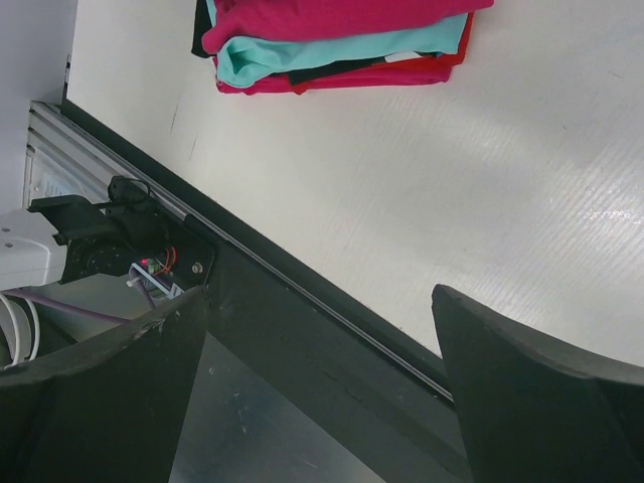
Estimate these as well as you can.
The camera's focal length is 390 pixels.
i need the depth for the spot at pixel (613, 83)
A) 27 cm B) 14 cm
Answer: A)
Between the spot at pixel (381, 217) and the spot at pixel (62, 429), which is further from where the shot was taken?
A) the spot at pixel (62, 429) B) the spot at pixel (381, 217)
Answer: B)
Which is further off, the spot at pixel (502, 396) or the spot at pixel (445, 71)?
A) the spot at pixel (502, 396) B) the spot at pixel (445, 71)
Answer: B)
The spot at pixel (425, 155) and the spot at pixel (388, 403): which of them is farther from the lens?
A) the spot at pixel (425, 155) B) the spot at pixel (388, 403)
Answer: B)
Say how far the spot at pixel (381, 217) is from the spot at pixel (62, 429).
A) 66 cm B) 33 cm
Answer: B)
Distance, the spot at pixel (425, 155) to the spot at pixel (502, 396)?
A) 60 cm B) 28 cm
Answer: B)
